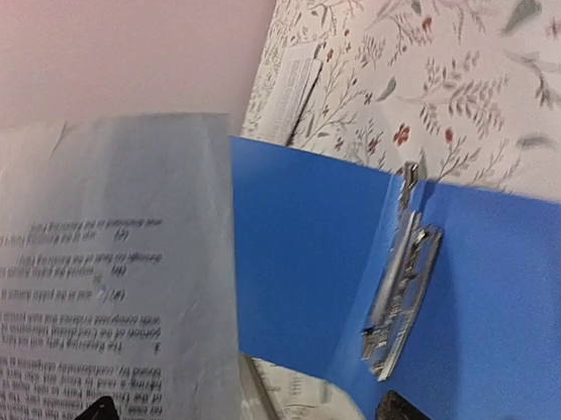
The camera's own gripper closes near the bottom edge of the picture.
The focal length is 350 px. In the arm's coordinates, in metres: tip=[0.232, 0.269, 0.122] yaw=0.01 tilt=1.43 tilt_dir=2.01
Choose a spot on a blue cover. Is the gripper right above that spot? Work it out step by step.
Blue cover: pixel (480, 365)
Where the gripper would land: (482, 397)
Gap right in the picture ≈ 0.004 m
Gap up in the picture ≈ 0.015 m
Picture right, in the arm's axes = (cos(yaw), sin(yaw)) = (cos(0.01), sin(0.01)) = (1.000, 0.010)
Picture up, in the arm's axes = (-sin(yaw), cos(yaw)) = (-0.010, 1.000)
Move = gap right × picture right + gap up × picture up = 0.004 × (1.000, 0.010) + 0.015 × (-0.010, 1.000) = (0.004, 0.015) m
Goal = tip + move = (0.232, 0.269) + (0.004, 0.015) = (0.236, 0.284) m
Length of the move = √(0.004² + 0.015²) = 0.016 m
Lined up (within 0.02 m)? 0.016 < 0.02, so yes
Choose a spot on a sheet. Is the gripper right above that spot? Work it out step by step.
Sheet: pixel (76, 283)
Where the gripper would land: (482, 397)
Gap right in the picture ≈ -0.012 m
Gap up in the picture ≈ 0.042 m
Picture right, in the arm's axes = (cos(yaw), sin(yaw)) = (cos(0.01), sin(0.01)) = (1.000, 0.010)
Picture up, in the arm's axes = (-sin(yaw), cos(yaw)) = (-0.010, 1.000)
Move = gap right × picture right + gap up × picture up = -0.012 × (1.000, 0.010) + 0.042 × (-0.010, 1.000) = (-0.012, 0.042) m
Goal = tip + move = (0.232, 0.269) + (-0.012, 0.042) = (0.220, 0.311) m
Length of the move = √((-0.012)² + 0.042²) = 0.044 m
Lined up (within 0.02 m)? 0.044 ≥ 0.02, so no
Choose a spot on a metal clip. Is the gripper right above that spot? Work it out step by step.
Metal clip: pixel (415, 245)
Where the gripper would land: (482, 397)
Gap right in the picture ≈ -0.006 m
Gap up in the picture ≈ 0.092 m
Picture right, in the arm's axes = (cos(yaw), sin(yaw)) = (cos(0.01), sin(0.01)) = (1.000, 0.010)
Picture up, in the arm's axes = (-sin(yaw), cos(yaw)) = (-0.010, 1.000)
Move = gap right × picture right + gap up × picture up = -0.006 × (1.000, 0.010) + 0.092 × (-0.010, 1.000) = (-0.007, 0.092) m
Goal = tip + move = (0.232, 0.269) + (-0.007, 0.092) = (0.225, 0.361) m
Length of the move = √((-0.007)² + 0.092²) = 0.092 m
Lined up (within 0.02 m)? 0.092 ≥ 0.02, so no
